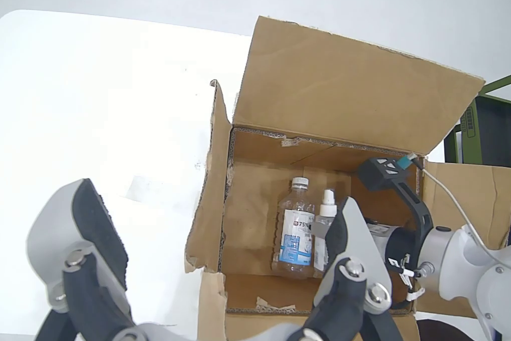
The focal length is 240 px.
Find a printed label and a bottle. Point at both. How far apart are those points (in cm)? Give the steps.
Printed label: pixel (296, 246), depth ≈ 40.9 cm
Bottle: pixel (296, 211), depth ≈ 42.0 cm
Gap in the image plane ≈ 5.8 cm
Depth gap = 42.0 - 40.9 = 1.1 cm
Distance = sqrt(gap in the image plane^2 + depth gap^2) = sqrt(5.8^2 + 1.1^2) = 5.9 cm
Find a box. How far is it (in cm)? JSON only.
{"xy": [322, 103], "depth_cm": 28.7}
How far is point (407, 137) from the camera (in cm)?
32.6
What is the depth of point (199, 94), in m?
0.47
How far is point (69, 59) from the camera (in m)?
0.43
